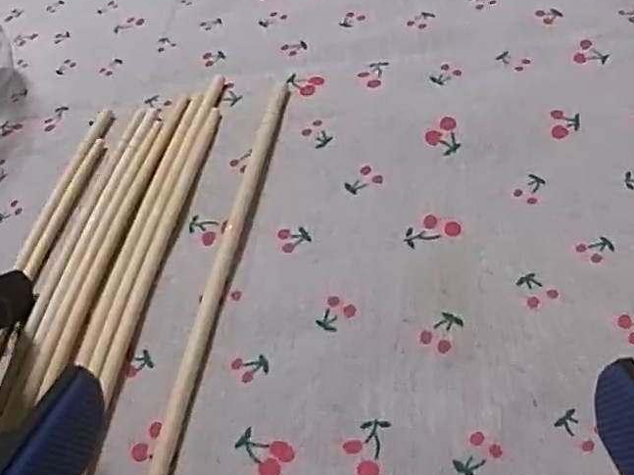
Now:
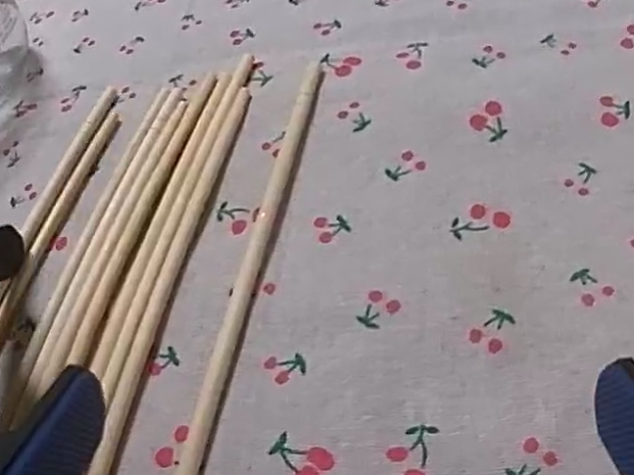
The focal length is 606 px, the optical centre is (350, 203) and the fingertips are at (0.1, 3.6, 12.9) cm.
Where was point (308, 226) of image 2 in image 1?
[272, 237]
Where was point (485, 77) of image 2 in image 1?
[442, 94]
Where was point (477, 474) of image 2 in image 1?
[427, 465]
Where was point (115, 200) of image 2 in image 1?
[94, 215]
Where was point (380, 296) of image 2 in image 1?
[338, 301]
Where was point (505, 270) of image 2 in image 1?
[454, 275]
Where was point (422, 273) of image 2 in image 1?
[377, 279]
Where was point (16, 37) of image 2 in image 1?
[1, 59]
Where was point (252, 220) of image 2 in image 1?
[220, 232]
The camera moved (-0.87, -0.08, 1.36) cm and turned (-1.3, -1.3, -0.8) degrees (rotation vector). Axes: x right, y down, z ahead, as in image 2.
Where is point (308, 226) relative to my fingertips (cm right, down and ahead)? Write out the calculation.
In image 1: (272, 237)
Lens distortion: small
Without the rotation = (272, 237) rotated by (1.3, 1.3, 0.8) degrees = (286, 222)
Shift in x = 286 - 308 = -22 px
Pixels from centre = 286 - 350 = -64 px
Depth = (focal length * move right - pixels from centre * move ahead) / shift = (606 * (-0.87) - (-64) * 1.36) / (-22) = (-527.22 - (-87.04)) / (-22) = -440.18 / (-22) = 20.0 cm
Right of the camera = (x - centre x) * depth / focal length = (308 - 350) * 20.0 / 606 = -1.4 cm
Down from the camera = (y - centre y) * depth / focal length = (226 - 203) * 20.0 / 606 = 0.8 cm
From the fingertips = (right, down, depth) - fingertips = (-1.4, 0.8, 20.0) - (0.1, 3.6, 12.9) = (-1.5, -2.8, 7.1) cm
Is that point where the fingertips would close? no
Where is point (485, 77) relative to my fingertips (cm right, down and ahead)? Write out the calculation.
In image 1: (442, 94)
Lens distortion: too large to triangulate
Depth ~ 22.1 cm
Right of the camera ~ 5.1 cm
Down from the camera ~ -4.8 cm
From the fingertips = (right, down, depth) - fingertips = (5.1, -4.8, 22.1) - (0.1, 3.6, 12.9) = (5.0, -8.4, 9.2) cm
Is that point where the fingertips would close? no
